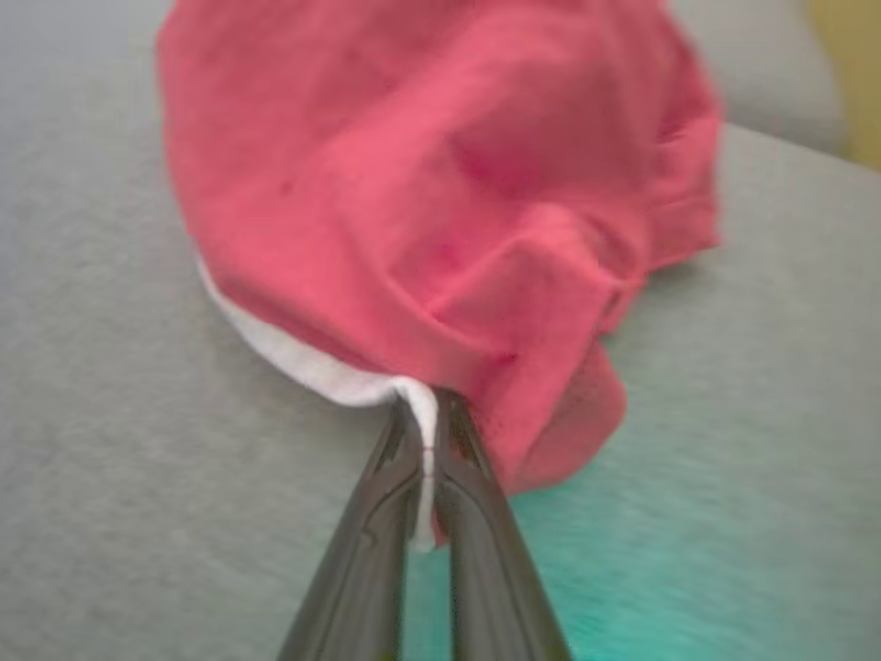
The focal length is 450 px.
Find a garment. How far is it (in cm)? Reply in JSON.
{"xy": [440, 154], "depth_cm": 9.9}
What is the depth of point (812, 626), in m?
0.09
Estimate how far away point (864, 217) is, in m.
0.20
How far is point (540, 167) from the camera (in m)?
0.11
